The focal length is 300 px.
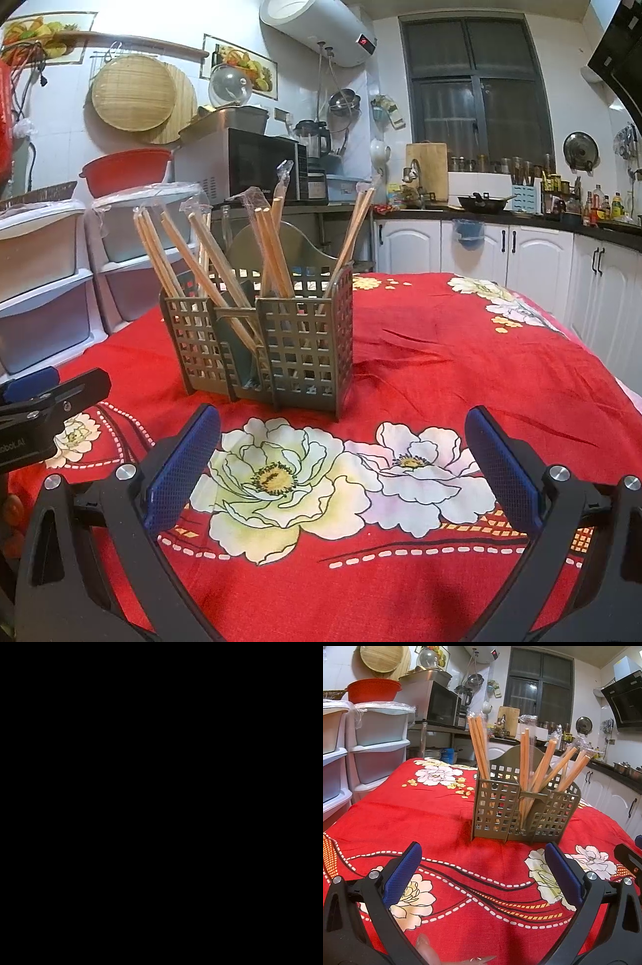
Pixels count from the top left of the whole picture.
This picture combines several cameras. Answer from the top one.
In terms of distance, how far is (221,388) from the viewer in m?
0.286

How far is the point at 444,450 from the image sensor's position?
0.193 m

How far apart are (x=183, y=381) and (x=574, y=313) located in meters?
1.769

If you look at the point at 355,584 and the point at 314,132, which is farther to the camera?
the point at 314,132

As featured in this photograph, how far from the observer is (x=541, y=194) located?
5.194 ft

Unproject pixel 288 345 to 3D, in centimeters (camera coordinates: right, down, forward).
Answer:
(-2.6, 2.0, 24.3)

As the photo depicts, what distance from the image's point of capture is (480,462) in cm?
8.8

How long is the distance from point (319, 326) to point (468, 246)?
5.327ft

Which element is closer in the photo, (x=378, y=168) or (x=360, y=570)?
(x=360, y=570)

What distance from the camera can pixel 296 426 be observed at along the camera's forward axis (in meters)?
0.239

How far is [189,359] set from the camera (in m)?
0.289

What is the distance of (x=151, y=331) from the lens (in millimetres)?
466

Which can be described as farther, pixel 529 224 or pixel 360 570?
pixel 529 224

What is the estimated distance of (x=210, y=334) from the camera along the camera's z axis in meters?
0.265

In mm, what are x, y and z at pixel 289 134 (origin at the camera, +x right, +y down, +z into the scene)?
(-205, -1109, 1560)

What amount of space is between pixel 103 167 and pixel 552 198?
2396 millimetres

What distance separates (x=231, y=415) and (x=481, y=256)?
168.4 cm
